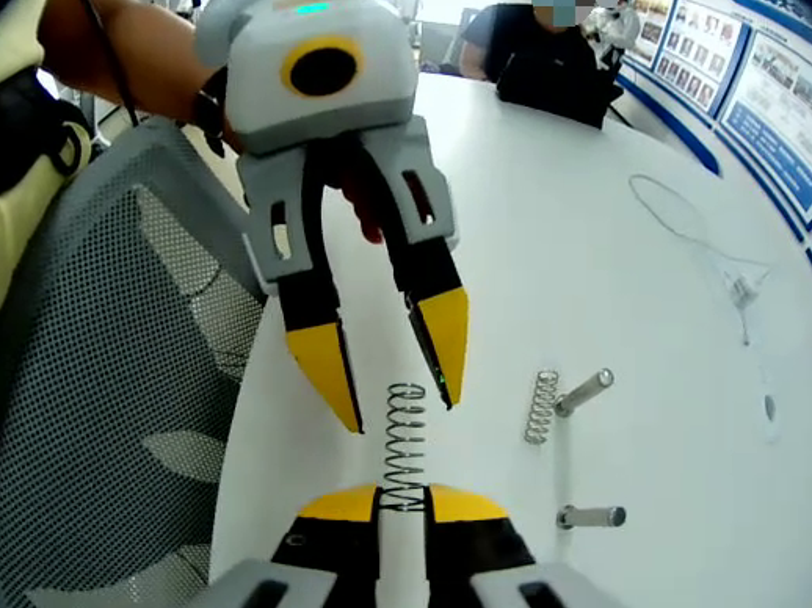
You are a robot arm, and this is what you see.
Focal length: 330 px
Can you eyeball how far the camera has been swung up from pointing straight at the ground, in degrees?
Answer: 34 deg.
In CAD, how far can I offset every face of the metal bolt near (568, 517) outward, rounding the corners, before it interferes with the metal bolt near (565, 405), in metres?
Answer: 0.064 m.
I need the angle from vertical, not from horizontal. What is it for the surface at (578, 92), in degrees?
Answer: 2 deg.
